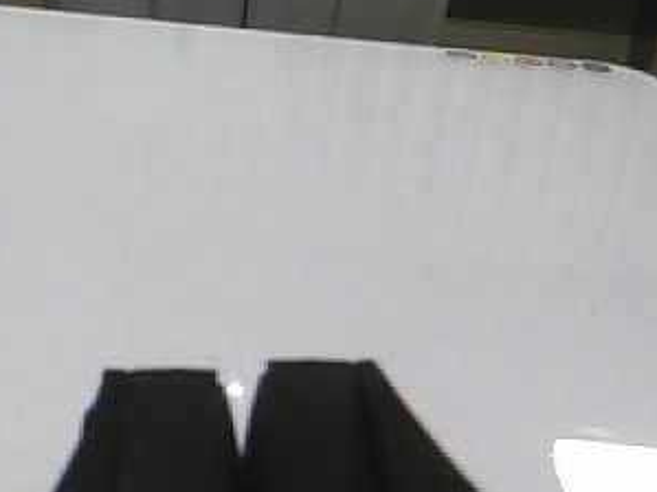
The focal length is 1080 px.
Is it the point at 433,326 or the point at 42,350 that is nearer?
the point at 42,350

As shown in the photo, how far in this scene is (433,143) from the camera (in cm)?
72.3

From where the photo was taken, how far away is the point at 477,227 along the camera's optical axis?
24.46 inches

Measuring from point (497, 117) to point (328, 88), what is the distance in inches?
4.82

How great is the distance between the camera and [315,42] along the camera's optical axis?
887mm

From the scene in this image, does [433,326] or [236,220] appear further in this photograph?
[236,220]

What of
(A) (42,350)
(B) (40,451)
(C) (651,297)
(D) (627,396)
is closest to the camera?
(B) (40,451)

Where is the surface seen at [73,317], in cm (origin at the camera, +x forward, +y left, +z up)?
(48.2, 11.4, -3.2)

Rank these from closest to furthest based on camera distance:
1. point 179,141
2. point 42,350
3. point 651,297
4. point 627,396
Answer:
point 42,350 < point 627,396 < point 651,297 < point 179,141

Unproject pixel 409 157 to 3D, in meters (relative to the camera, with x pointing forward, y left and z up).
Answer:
(0.699, -0.052, 0.057)

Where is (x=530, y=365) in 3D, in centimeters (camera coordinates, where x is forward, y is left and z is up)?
(50.3, -8.9, -5.2)

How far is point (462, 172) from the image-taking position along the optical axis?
688 mm

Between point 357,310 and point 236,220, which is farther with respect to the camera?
point 236,220

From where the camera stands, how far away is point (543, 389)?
48.9cm

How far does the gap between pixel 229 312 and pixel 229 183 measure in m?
0.140

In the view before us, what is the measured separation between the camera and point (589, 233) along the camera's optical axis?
24.88 inches

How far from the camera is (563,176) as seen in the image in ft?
2.302

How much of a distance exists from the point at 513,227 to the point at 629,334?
0.109 metres

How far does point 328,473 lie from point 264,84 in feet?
2.324

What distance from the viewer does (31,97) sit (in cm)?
70.8

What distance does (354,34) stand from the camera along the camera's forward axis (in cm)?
126.4

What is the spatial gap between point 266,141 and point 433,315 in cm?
21.0

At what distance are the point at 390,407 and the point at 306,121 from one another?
0.635 m
